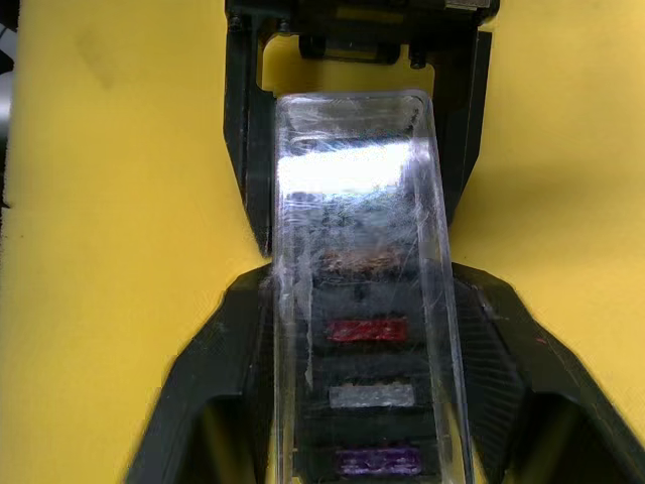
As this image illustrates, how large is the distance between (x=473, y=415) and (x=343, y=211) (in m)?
0.050

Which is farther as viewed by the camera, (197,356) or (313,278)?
(313,278)

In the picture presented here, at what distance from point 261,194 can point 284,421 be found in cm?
6.3

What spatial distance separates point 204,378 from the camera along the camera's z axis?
0.061 meters

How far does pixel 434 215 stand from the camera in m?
0.090

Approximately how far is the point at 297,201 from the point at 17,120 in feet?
0.374

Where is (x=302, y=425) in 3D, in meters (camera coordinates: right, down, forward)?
(-0.004, 0.037, 0.077)

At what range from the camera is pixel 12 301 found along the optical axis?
120mm

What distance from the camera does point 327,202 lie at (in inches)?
3.61

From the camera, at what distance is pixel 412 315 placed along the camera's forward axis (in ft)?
0.270

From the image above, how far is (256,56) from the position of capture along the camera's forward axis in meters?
0.113

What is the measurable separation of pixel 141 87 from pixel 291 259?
95 mm

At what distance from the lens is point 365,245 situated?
0.290ft

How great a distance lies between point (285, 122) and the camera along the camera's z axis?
97 millimetres

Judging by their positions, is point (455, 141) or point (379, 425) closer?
point (379, 425)

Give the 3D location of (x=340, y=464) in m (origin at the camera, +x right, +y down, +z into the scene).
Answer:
(0.003, 0.043, 0.075)

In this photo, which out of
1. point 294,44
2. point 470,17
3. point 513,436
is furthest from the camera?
point 294,44

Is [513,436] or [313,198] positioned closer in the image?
[513,436]

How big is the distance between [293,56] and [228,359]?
0.405 ft

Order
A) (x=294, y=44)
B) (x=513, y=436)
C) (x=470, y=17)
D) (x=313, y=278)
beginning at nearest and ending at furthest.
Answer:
(x=513, y=436) < (x=313, y=278) < (x=470, y=17) < (x=294, y=44)

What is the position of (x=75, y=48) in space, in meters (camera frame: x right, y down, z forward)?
(-0.090, -0.069, 0.141)

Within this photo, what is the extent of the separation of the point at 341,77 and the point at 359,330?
103mm

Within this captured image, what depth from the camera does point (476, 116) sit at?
117 mm
